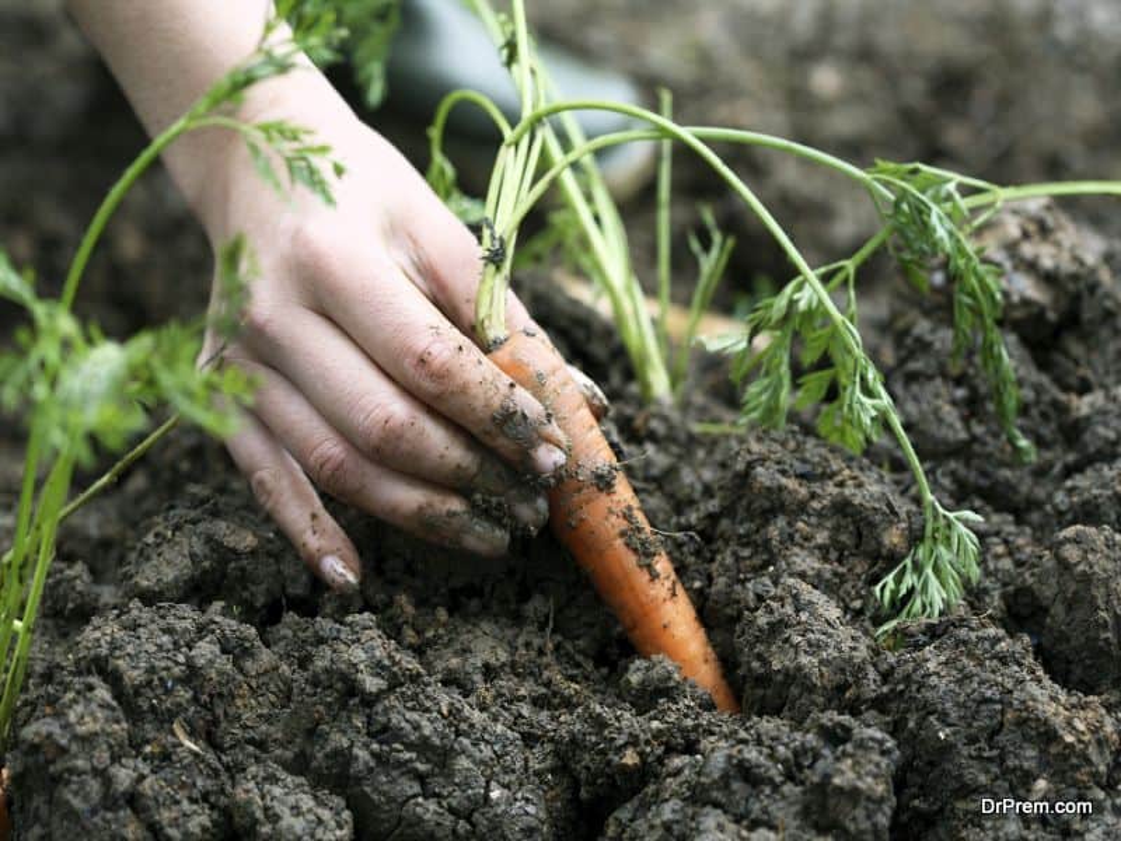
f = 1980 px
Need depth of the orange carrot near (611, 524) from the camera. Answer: The distance between the lens and the orange carrot near (611, 524) is 624 mm.
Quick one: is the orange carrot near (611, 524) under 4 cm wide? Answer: Yes.
